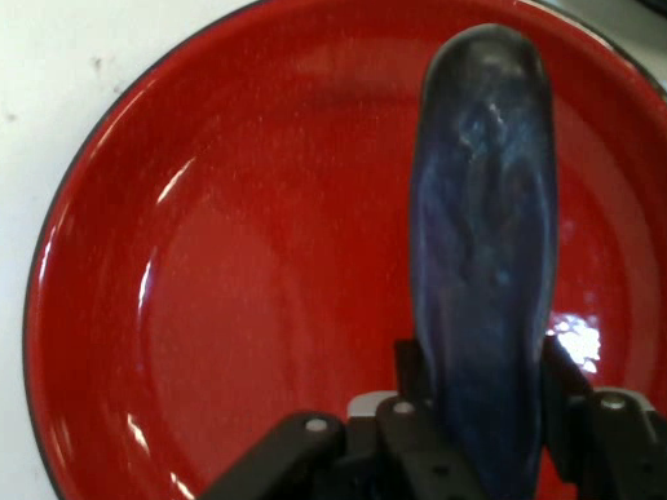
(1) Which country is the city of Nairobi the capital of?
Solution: Nairobi is the capital of Kenya.
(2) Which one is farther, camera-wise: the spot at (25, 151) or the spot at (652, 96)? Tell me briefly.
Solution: The spot at (25, 151) sits farther back.
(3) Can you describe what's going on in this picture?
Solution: A black gripper is holding a long, dark purple object with a rounded end, which looks like an eggplant. Below it is a shiny round red plate with a dark rim, resting on a white surface. Part of something dark shows in the top right corner.
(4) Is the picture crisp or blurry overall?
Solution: Blurry
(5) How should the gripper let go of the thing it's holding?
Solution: Lower it close to the surface beneath and open the jaws slowly so it doesn't drop or roll away.
